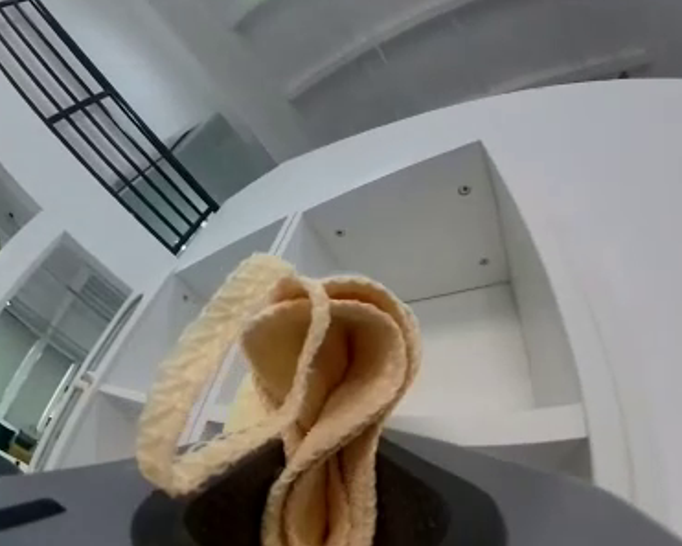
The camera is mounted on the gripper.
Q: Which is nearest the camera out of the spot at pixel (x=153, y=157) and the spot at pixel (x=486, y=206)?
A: The spot at pixel (x=486, y=206).
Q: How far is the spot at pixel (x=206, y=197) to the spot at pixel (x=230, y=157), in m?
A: 0.66 m.
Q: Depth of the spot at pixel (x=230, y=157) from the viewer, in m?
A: 2.92 m.
